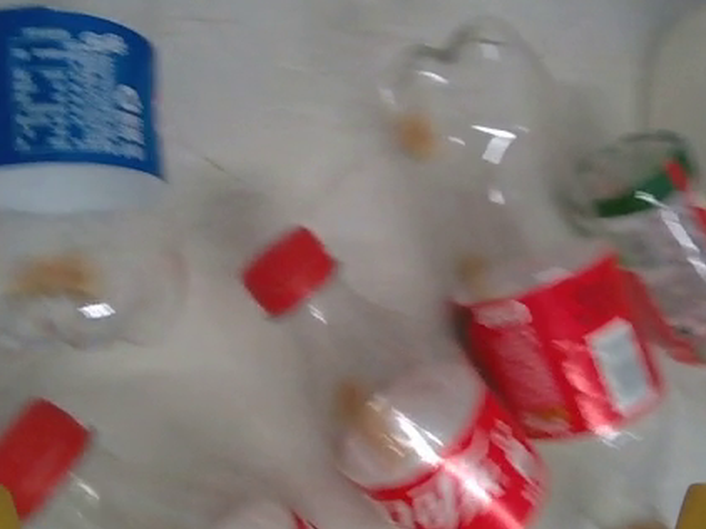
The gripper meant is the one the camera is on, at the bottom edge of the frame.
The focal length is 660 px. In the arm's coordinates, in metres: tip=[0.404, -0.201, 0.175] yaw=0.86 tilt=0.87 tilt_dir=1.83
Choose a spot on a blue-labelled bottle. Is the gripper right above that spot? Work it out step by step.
Blue-labelled bottle: pixel (51, 121)
Spot straight below the gripper: (89, 469)
Error right in the picture: about -0.032 m
Error up in the picture: about 0.087 m
Picture right, in the arm's axes = (cos(yaw), sin(yaw)) = (cos(0.86), sin(0.86)) = (0.652, 0.758)
Picture up, in the arm's axes = (-sin(yaw), cos(yaw)) = (-0.758, 0.652)
Move = error right * picture right + error up * picture up = -0.032 * (0.652, 0.758) + 0.087 * (-0.758, 0.652) = (-0.087, 0.032) m
Goal = tip + move = (0.404, -0.201) + (-0.087, 0.032) = (0.317, -0.169) m
Distance to move = sqrt((-0.087)^2 + 0.032^2) = 0.093 m
Lined up (within 0.02 m)? 0.093 >= 0.02, so no
